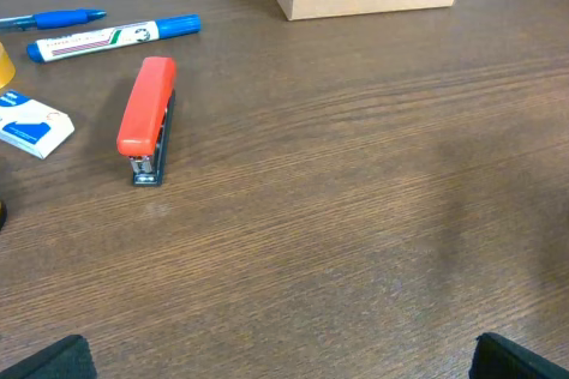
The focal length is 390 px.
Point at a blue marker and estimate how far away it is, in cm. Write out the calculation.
Location: (48, 49)
Edge pixels: (28, 53), (201, 23)
Apparent size = sqrt((201 - 28)^2 + (53 - 23)^2) = 176 px
True size ≈ 13.8 cm
Distance from the camera = focal length * true size / apparent size = 390 * 13.8 / 176 = 30.6 cm
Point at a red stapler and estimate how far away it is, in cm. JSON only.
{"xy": [144, 131], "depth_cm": 22.1}
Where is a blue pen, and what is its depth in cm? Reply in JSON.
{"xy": [59, 18], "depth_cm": 32.9}
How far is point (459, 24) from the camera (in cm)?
40.6
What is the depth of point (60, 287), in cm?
20.6
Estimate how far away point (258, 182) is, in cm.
26.0
